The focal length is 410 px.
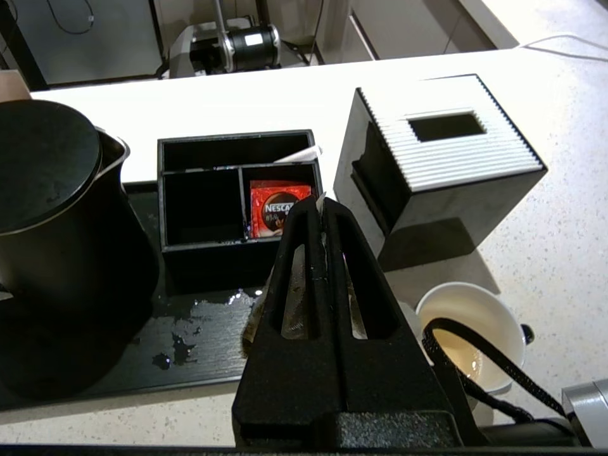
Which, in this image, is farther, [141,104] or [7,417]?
[141,104]

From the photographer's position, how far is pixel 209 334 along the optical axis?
0.399 meters

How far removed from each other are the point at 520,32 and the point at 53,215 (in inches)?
32.01

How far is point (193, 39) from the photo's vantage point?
4.995ft

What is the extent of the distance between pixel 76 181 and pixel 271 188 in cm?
20.6

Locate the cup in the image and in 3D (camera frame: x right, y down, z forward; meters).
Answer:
[493, 323], at (0.161, 0.081, 0.356)

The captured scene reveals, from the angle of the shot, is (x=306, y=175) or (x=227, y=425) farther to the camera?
(x=306, y=175)

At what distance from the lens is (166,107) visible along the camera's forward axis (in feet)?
1.840

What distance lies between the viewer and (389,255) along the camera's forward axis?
0.427 meters

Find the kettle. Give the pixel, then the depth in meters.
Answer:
[23, 216], 0.249 meters

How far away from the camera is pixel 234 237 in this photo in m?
0.457

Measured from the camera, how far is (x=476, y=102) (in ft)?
1.307

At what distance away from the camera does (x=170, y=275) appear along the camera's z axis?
425 millimetres

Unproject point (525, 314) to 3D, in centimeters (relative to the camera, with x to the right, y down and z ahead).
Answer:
(24.1, 9.4, 45.6)

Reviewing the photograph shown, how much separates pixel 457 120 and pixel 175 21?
1.472 metres

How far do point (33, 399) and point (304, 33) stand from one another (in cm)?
174.4

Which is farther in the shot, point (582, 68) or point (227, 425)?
point (582, 68)

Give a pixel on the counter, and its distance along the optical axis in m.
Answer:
(588, 253), 0.512 m

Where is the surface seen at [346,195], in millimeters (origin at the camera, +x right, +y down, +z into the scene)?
(49, -37, 477)

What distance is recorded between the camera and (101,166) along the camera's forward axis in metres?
0.288

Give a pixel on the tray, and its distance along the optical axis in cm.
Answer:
(68,387), 35.9 cm

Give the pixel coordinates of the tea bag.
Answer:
[296,303]
